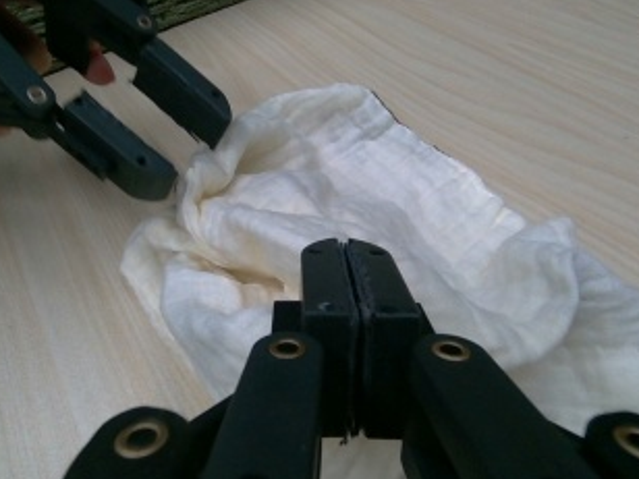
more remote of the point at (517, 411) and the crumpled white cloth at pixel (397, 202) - The crumpled white cloth at pixel (397, 202)
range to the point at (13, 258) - 210 millimeters
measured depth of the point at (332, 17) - 342 millimeters
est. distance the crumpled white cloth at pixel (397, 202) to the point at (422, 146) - 40 millimeters
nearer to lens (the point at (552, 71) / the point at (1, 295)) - The point at (1, 295)
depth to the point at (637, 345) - 147 millimeters
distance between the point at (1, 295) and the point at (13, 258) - 21 millimeters
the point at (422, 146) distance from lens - 236 millimeters
